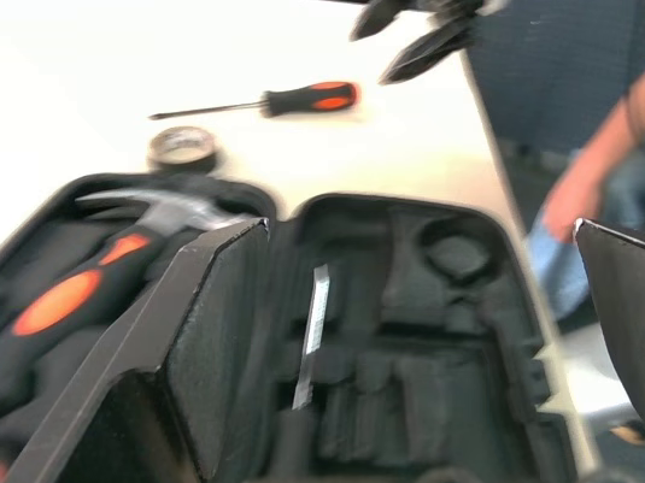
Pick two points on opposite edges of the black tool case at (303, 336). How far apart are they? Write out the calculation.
True size ~ 23.3 cm
Edge pixels: (70, 336), (541, 336)
Apparent size = 541 - 70 = 471 px
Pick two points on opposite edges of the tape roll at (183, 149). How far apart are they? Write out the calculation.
True size ~ 5.0 cm
Edge pixels: (148, 149), (217, 149)
Apparent size = 217 - 148 = 69 px
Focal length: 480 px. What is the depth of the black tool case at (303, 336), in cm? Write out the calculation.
Distance from the camera = focal length * true size / apparent size = 480 * 23.3 / 471 = 23.7 cm
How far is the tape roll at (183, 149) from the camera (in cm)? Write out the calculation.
Distance from the camera = focal length * true size / apparent size = 480 * 5.0 / 69 = 34.8 cm
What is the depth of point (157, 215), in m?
0.291
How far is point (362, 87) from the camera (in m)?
0.468
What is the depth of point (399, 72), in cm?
37.9
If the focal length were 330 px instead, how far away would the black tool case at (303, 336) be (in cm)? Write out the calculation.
Distance from the camera = focal length * true size / apparent size = 330 * 23.3 / 471 = 16.3 cm
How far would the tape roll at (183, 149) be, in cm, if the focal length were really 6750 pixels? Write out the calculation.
Distance from the camera = focal length * true size / apparent size = 6750 * 5.0 / 69 = 489.1 cm
